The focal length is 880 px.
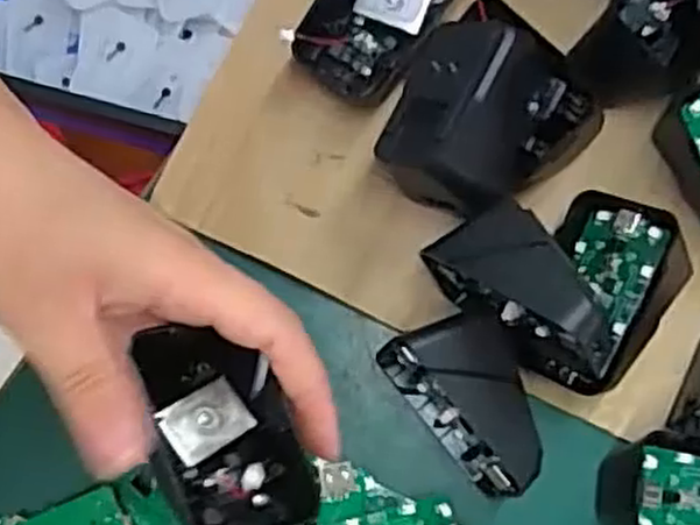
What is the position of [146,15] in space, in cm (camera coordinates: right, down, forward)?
(-14.8, -17.8, 63.7)

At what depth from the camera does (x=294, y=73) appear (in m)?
0.364

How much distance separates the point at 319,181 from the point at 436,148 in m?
0.061

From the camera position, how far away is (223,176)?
1.163 feet

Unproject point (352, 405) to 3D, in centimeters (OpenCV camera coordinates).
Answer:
(0.1, 5.6, 34.2)

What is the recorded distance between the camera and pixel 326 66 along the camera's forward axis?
36.3 cm

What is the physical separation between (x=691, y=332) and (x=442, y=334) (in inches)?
4.26

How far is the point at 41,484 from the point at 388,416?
0.148m

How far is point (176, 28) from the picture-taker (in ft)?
2.097

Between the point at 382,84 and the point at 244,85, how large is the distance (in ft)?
0.187

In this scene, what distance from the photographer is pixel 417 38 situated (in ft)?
1.159

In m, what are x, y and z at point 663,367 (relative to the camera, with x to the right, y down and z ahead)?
(0.120, 0.041, 0.345)

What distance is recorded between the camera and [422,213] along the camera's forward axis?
0.360 meters

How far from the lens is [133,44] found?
0.634m

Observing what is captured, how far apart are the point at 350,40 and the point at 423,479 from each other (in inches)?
6.94

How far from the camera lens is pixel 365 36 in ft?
1.170

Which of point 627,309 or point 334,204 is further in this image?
point 334,204

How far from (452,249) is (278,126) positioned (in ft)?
0.313

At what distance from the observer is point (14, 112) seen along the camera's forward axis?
0.260m
